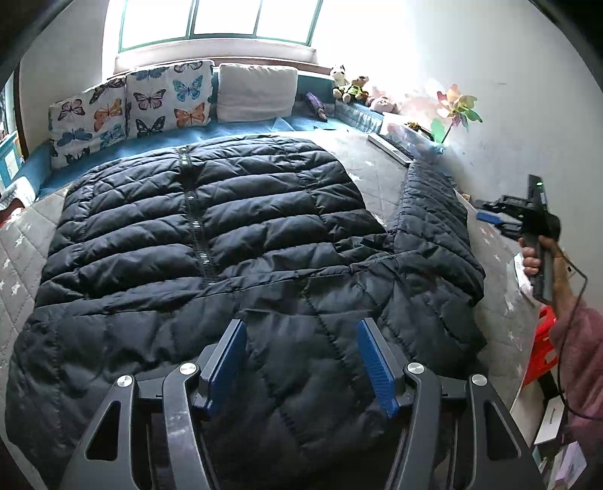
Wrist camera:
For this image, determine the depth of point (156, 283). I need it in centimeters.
17.5 centimeters
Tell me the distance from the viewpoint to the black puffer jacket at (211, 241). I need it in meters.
0.216 meters
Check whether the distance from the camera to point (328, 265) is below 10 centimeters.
no
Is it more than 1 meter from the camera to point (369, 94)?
yes
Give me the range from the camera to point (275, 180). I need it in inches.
10.8 inches
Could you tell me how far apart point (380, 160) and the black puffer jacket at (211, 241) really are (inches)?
18.5 inches
